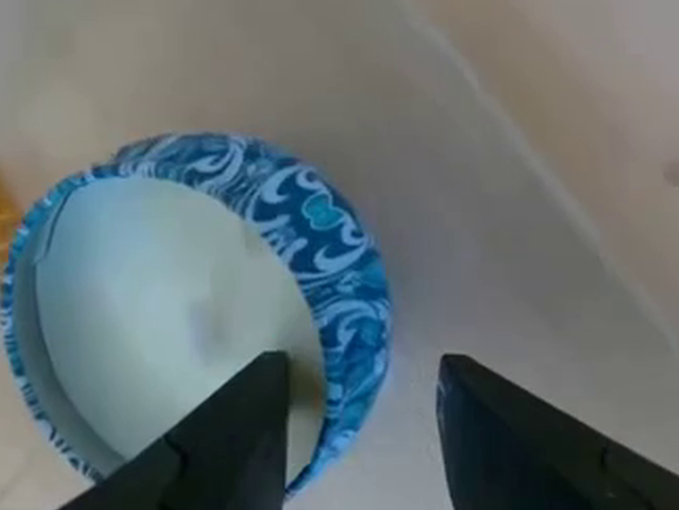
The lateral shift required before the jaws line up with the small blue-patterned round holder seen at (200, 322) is 29mm to the left.
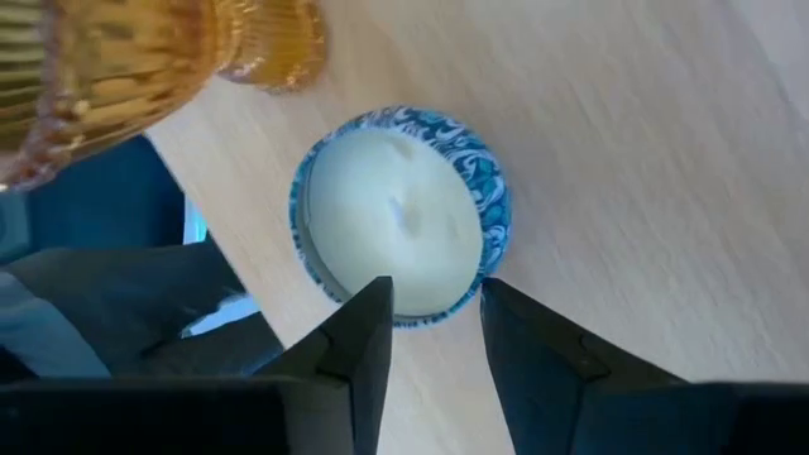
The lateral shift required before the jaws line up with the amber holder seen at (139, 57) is 61mm to the left.
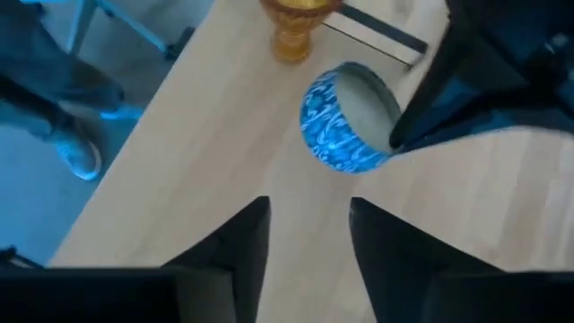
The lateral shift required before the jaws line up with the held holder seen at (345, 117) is 19mm to the right.
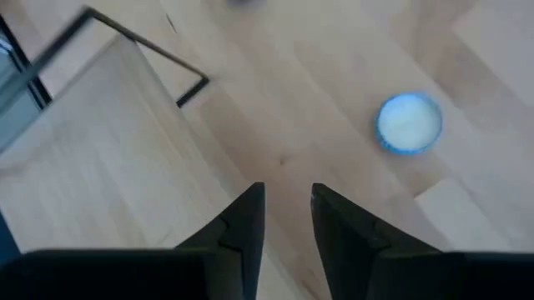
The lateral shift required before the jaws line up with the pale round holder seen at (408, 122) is 130mm to the right.
